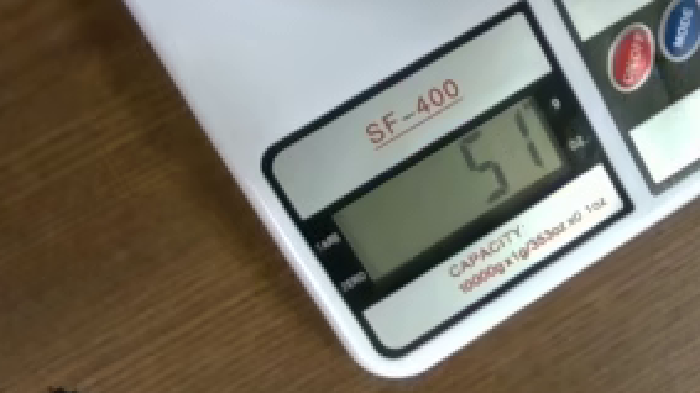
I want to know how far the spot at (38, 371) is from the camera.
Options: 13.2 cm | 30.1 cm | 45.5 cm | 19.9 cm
19.9 cm
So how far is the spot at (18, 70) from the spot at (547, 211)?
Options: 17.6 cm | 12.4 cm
12.4 cm
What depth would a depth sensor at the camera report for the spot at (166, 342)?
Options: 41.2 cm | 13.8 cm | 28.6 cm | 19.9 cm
19.9 cm
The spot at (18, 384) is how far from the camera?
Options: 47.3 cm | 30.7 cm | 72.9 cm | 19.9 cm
19.9 cm
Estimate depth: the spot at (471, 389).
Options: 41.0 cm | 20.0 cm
20.0 cm
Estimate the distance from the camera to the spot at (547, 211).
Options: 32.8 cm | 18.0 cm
18.0 cm
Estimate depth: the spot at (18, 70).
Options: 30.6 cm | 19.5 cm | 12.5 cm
19.5 cm
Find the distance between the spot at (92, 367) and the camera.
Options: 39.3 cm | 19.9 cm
19.9 cm
